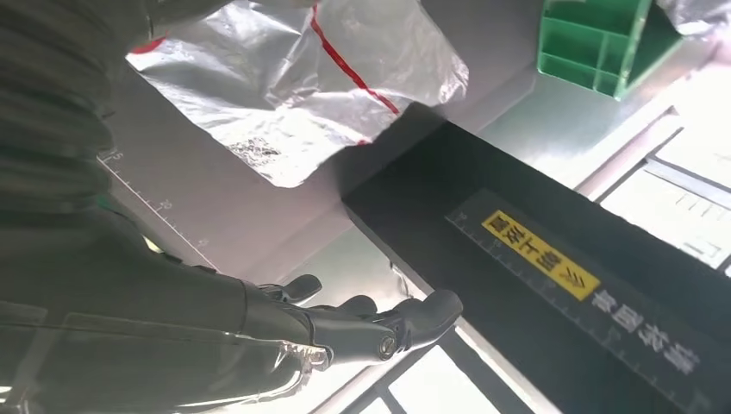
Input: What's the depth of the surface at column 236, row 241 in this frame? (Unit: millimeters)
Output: It's about 324 millimeters away.
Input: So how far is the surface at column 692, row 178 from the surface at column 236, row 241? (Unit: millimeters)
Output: About 3548 millimeters, straight-line.
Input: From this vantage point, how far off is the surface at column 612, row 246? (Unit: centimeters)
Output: About 26.3 centimeters from the camera.
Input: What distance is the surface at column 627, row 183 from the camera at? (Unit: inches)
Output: The surface at column 627, row 183 sits about 114.9 inches away.
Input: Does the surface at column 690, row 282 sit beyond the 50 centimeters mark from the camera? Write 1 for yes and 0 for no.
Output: 0
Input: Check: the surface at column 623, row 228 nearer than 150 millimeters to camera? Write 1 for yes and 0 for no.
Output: 0
